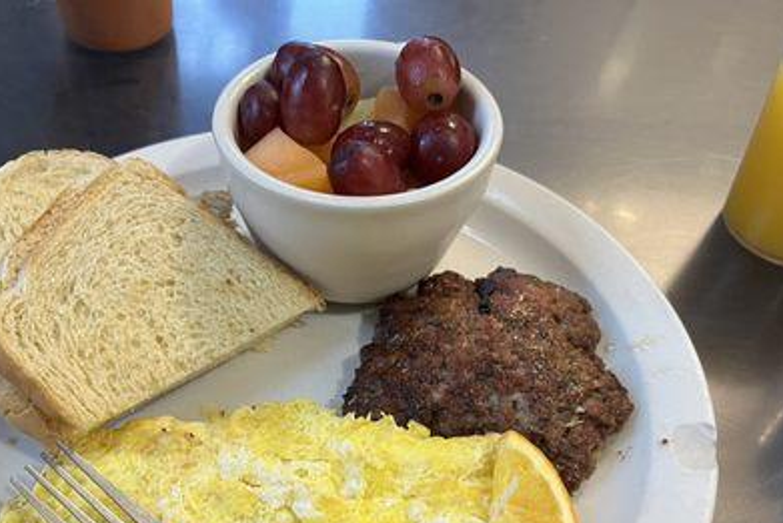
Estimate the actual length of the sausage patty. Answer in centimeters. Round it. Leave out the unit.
9
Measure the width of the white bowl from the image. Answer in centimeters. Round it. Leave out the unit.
9
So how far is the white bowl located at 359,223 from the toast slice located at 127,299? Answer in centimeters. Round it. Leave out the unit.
9
